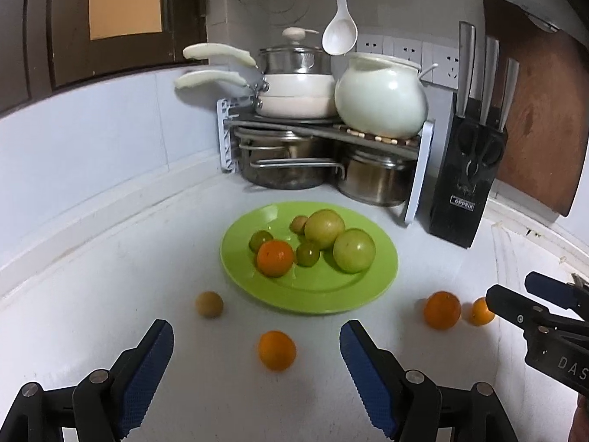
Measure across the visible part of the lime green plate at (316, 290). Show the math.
Real span ≈ 21.6 cm
Edge pixels: (221, 240), (396, 273)
Span in the image = √((396 - 221)² + (273 - 240)²) = 178 px
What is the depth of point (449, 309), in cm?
21.5
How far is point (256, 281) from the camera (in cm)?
28.3
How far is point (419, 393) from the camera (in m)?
0.061
